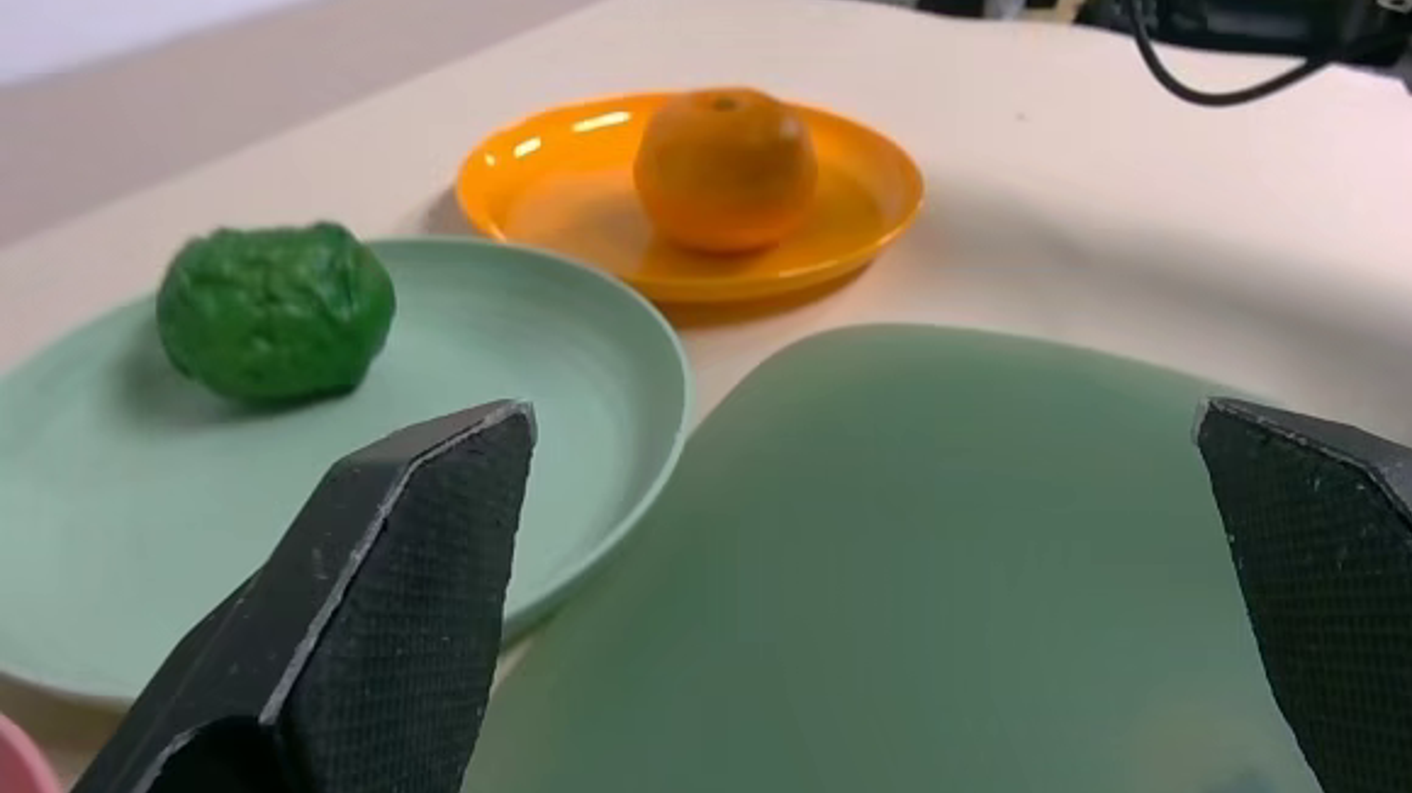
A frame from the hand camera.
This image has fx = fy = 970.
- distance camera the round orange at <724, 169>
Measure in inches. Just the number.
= 14.0
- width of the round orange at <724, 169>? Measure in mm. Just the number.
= 72
